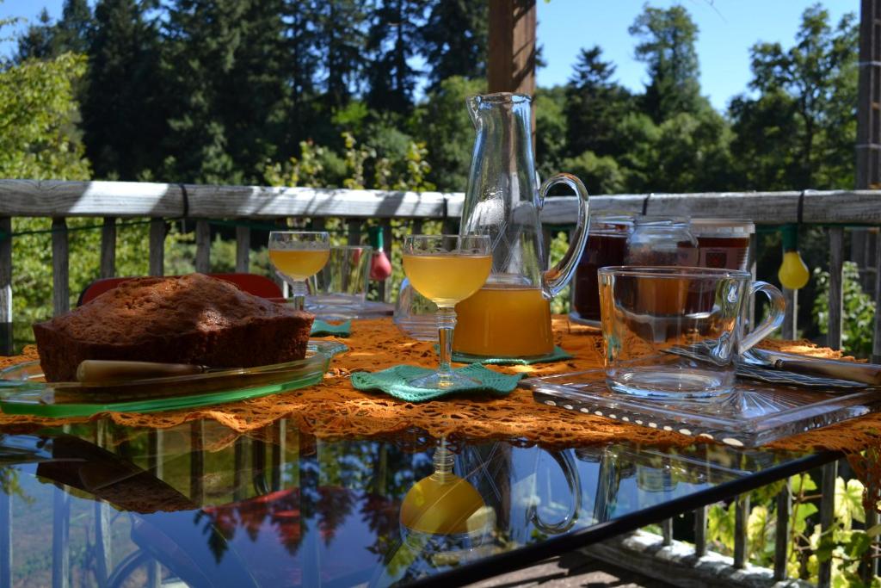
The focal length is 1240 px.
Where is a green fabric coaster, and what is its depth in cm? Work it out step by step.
Location: (422, 394)
Opposite edges: (352, 381), (522, 376)
Span in pixels = sqrt((522 - 352)**2 + (381 - 376)**2) = 170 px
Actual span ~ 13.2 cm
Depth = focal length * actual span / span in pixels = 1240 * 13.2 / 170 = 96.3 cm
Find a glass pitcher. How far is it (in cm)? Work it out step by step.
Location: (511, 235)
Opposite edges: (506, 93), (514, 357)
Span in pixels = sqrt((514 - 506)**2 + (357 - 93)**2) = 264 px
Actual span ~ 23.7 cm
Depth = focal length * actual span / span in pixels = 1240 * 23.7 / 264 = 111.3 cm
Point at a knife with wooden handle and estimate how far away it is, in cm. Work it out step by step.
Location: (132, 370)
Opposite edges: (77, 372), (207, 368)
Span in pixels = sqrt((207 - 77)**2 + (372 - 368)**2) = 130 px
Actual span ~ 9.3 cm
Depth = focal length * actual span / span in pixels = 1240 * 9.3 / 130 = 88.7 cm
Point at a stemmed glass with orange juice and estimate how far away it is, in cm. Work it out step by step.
Location: (446, 287)
Opposite edges: (442, 388), (447, 234)
Span in pixels = sqrt((447 - 442)**2 + (388 - 234)**2) = 154 px
Actual span ~ 12.0 cm
Depth = focal length * actual span / span in pixels = 1240 * 12.0 / 154 = 96.6 cm
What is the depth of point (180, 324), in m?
0.923
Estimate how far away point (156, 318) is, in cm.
92.1
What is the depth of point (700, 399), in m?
0.886
